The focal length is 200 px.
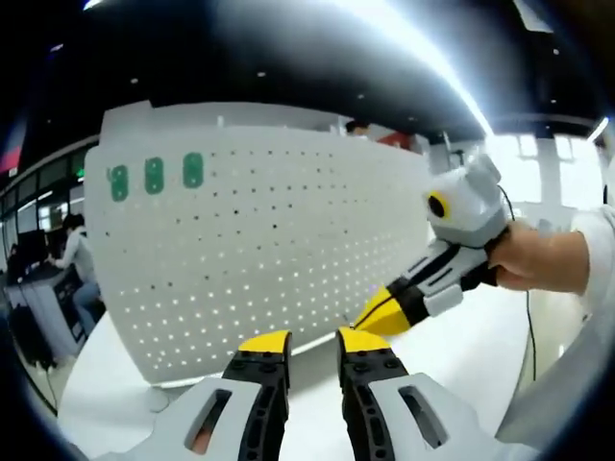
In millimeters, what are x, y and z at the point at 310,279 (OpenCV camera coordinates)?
(0, 70, 319)

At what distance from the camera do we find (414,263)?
19.0 centimetres

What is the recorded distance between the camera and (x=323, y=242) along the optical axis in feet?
1.058

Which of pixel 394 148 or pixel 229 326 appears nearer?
pixel 229 326

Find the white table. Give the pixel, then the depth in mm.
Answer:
(461,355), 230 mm

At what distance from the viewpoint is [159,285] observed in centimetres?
20.1

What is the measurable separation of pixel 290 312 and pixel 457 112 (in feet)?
15.431

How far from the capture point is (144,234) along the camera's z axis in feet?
0.609

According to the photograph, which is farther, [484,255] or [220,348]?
[220,348]

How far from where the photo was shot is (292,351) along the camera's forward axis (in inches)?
12.54

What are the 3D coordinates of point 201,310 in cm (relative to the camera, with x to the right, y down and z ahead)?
(-14.7, 10.2, 23.2)

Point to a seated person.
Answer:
(75, 259)

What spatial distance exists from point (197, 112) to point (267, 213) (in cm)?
289.7

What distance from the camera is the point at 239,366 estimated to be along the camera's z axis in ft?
0.214

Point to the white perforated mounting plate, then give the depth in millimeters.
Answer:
[259, 245], 269 millimeters

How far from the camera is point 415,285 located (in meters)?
0.154

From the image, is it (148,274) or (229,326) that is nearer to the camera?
(148,274)

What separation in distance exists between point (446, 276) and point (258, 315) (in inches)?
9.80

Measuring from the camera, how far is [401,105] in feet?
9.357

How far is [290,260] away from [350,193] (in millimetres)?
152
